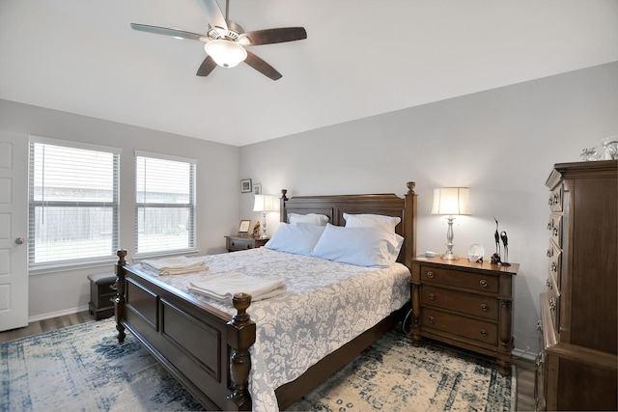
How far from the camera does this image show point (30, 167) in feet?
10.4

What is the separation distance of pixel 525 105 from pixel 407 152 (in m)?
1.13

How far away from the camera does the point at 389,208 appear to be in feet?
10.7

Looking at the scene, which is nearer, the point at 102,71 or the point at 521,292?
the point at 521,292

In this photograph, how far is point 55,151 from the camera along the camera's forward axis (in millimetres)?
3361

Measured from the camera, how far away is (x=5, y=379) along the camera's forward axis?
6.75 feet

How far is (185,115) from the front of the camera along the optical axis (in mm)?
4199

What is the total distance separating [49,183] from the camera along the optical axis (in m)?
3.33

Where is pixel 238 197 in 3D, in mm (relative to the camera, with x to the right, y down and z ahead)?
(-1369, -168, 5324)

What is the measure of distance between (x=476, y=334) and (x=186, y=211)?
429 cm

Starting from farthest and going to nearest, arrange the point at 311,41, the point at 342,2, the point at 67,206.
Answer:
the point at 67,206 → the point at 311,41 → the point at 342,2

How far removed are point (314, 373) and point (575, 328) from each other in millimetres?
1383

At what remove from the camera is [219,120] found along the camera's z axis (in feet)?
14.9

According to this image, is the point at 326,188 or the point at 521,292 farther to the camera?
the point at 326,188

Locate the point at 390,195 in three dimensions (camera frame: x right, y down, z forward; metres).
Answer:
(0.96, -0.12, 3.24)

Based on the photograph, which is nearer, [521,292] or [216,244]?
[521,292]

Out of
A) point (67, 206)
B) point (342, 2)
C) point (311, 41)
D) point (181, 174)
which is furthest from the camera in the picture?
point (181, 174)

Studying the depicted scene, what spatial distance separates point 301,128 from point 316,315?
10.2 ft

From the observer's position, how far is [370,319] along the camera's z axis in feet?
7.45

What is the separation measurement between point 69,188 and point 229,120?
2378mm

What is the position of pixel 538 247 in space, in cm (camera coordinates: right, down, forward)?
(204, 37, 246)

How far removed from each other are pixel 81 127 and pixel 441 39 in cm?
424

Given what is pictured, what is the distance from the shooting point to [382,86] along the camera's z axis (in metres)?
3.12
